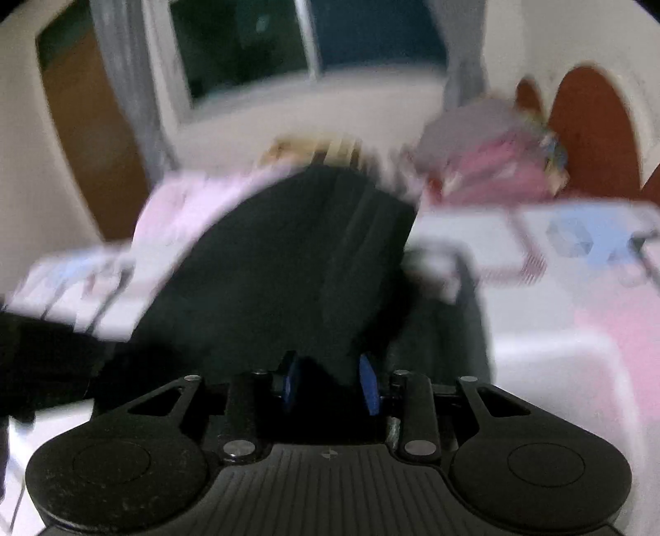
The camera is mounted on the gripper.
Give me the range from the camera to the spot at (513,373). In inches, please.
8.9 in.
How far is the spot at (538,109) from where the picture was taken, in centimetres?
104.6 cm.
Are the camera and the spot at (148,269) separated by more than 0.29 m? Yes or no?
Yes.
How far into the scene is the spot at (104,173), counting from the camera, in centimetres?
166.6 cm.
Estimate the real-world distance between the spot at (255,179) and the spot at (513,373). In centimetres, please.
68.5 cm.
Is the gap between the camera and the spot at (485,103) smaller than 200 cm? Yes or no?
Yes.
